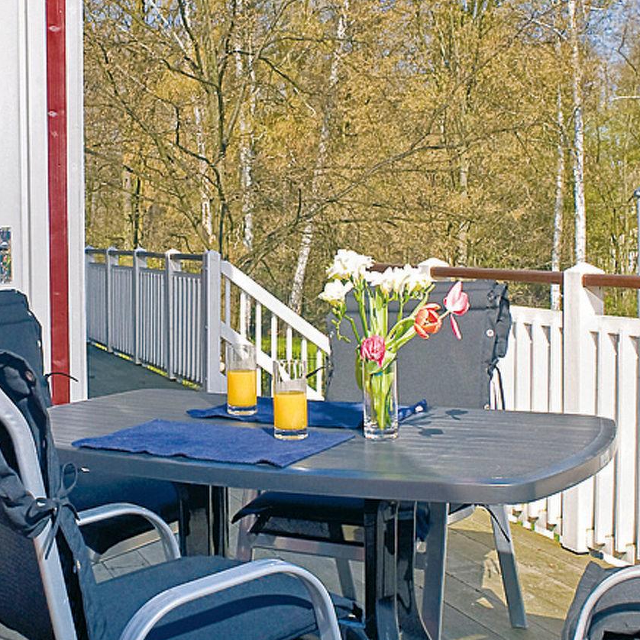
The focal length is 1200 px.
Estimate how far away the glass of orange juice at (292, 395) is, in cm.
256.6
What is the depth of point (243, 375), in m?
2.814
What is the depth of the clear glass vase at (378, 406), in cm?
255.7
